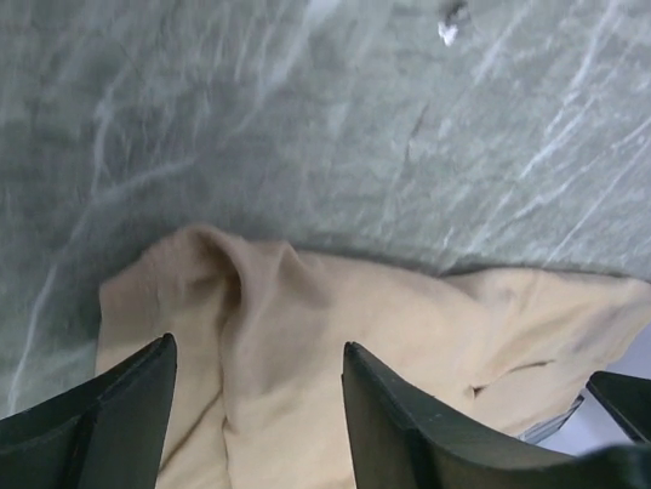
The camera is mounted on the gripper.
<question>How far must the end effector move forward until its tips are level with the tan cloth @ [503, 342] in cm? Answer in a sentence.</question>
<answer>The approach depth from the fingertips to the tan cloth is about 9.7 centimetres.</answer>
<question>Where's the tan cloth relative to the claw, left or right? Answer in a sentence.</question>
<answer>In the photo, the tan cloth is found to the right of the gripper.</answer>
